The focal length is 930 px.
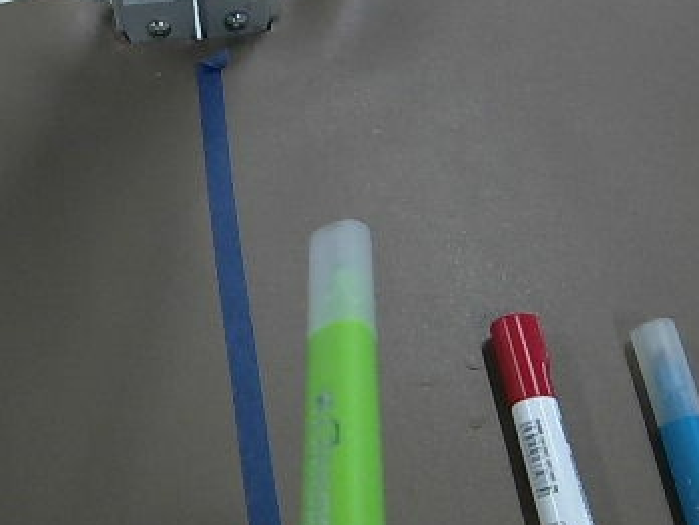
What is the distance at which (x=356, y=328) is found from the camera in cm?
19.2

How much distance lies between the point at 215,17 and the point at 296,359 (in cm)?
15.3

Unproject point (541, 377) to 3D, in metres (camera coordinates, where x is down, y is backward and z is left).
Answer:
(0.038, -0.316, -0.063)

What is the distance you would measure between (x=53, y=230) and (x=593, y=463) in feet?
0.686

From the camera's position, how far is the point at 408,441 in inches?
12.31

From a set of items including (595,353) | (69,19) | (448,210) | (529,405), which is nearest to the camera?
(529,405)

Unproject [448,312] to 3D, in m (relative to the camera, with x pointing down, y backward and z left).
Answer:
(0.018, -0.339, -0.035)

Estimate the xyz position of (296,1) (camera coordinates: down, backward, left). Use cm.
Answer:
(-11.5, -40.6, 2.4)

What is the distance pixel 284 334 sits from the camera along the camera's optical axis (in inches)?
12.93

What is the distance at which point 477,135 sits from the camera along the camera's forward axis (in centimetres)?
38.0

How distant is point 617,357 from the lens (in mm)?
335

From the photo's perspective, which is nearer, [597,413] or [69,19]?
[597,413]

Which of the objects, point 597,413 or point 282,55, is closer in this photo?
point 597,413

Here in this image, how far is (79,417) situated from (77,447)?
0.011 m

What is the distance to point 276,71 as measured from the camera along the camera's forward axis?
38.8cm

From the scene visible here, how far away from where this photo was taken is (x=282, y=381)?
1.048 feet

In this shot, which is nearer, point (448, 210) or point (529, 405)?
point (529, 405)

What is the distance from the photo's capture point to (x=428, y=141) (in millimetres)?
377

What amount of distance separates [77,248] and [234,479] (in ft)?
0.352

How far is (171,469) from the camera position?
0.985 feet

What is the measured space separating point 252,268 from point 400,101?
10.0 centimetres

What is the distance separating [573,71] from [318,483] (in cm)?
28.6

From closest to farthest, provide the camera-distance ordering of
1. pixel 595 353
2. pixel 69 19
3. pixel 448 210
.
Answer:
pixel 595 353 → pixel 448 210 → pixel 69 19
